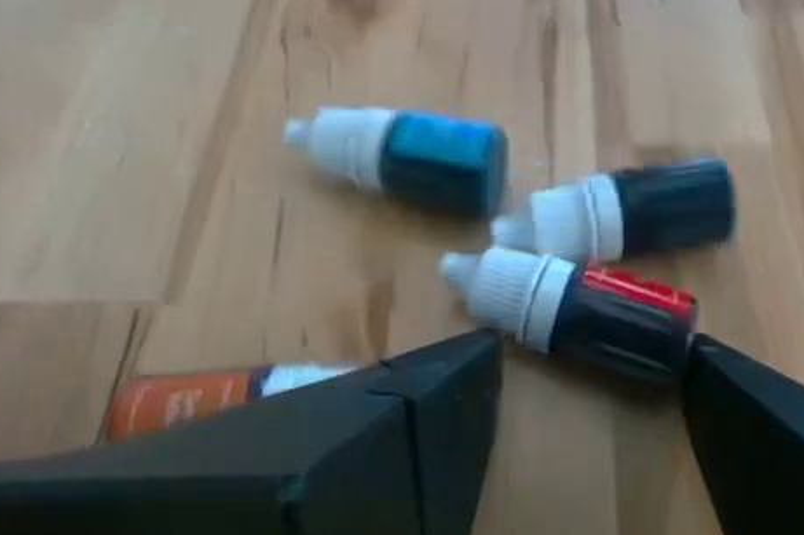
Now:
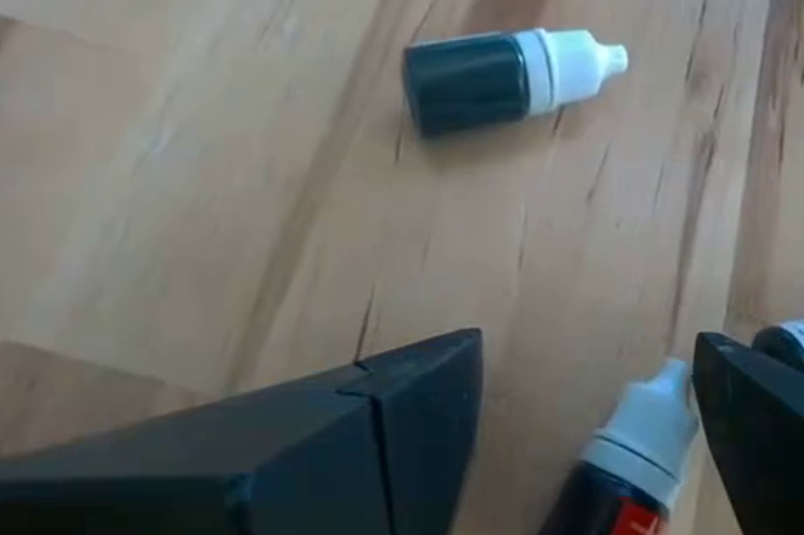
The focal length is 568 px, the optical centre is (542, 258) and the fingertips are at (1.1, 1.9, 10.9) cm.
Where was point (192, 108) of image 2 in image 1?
[109, 101]
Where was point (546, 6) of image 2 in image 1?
out of view
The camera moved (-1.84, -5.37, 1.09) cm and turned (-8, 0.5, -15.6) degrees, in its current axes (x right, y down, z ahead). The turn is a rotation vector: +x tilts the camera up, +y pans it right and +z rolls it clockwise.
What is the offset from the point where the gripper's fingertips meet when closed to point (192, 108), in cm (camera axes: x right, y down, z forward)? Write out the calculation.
In image 1: (109, 101)
Lens distortion: small
Without the rotation = (109, 101) rotated by (8, -0.5, 15.6) degrees = (146, -111)
Shift in y = -111 − 108 = -219 px
Pixels from centre = -111 − 258 = -369 px
Depth = (focal length × move down − pixels from centre × move ahead) ÷ shift = (568 × (-5.37) − (-369) × 1.09) ÷ (-219) = (-3050.16 − (-402.21)) ÷ (-219) = -2647.95 ÷ (-219) = 12.1 cm
Right of the camera = (x − centre x) × depth ÷ focal length = (192 − 542) × 12.1 ÷ 568 = -7.5 cm
Down from the camera = (y − centre y) × depth ÷ focal length = (108 − 258) × 12.1 ÷ 568 = -3.2 cm
From the fingertips = (right, down, depth) − fingertips = (-7.5, -3.2, 12.1) − (1.1, 1.9, 10.9) = (-8.6, -5.1, 1.2) cm
Between the fingers? no
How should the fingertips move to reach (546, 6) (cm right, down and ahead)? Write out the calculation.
In image 1: out of view, so can't triangulate
Depth by eye ≈ 14.1 cm
Right of the camera = (x − centre x) × depth ÷ focal length = (546 − 542) × 14.1 ÷ 568 = 0.1 cm
Down from the camera = (y − centre y) × depth ÷ focal length = (6 − 258) × 14.1 ÷ 568 = -6.3 cm
From the fingertips = (right, down, depth) − fingertips = (0.1, -6.3, 14.1) − (1.1, 1.9, 10.9) = (-1.0, -8.2, 3.2) cm
Between the fingers? no
